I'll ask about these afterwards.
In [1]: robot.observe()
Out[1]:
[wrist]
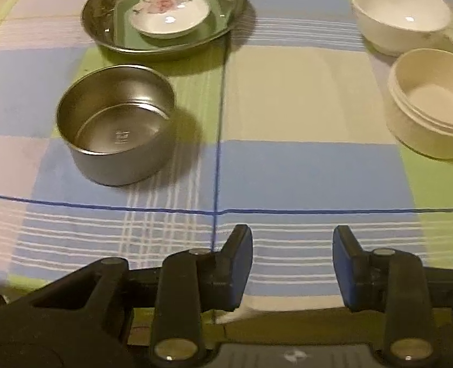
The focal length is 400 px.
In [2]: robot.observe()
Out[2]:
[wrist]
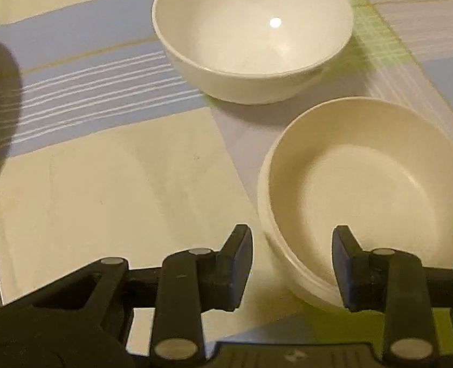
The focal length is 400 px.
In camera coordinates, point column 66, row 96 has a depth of 27.5 centimetres.
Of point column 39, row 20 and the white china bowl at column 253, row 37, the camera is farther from point column 39, row 20.
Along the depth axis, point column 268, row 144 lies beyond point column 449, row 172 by 5.3 centimetres.
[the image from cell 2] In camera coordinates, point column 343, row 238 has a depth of 13.0 centimetres.
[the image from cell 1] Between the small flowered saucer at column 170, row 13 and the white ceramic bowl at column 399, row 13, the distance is 30.0 centimetres.
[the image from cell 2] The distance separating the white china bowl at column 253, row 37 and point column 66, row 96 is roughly 14.4 centimetres.
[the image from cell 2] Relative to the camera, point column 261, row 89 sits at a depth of 21.5 centimetres.
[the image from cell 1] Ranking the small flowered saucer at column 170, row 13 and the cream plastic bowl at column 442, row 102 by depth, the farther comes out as the small flowered saucer.
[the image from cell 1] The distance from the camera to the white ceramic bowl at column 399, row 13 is 43.8 centimetres.
